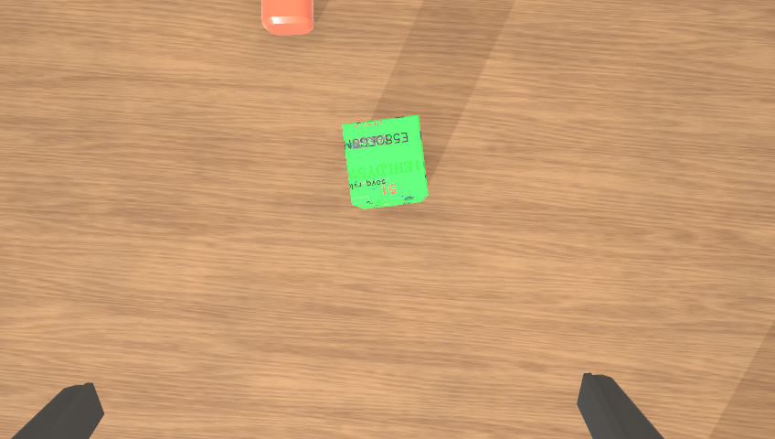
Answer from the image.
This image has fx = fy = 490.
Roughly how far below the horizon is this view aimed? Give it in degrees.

About 89 degrees

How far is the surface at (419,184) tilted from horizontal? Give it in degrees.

About 0 degrees

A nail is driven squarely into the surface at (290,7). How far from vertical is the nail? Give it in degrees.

About 1 degree

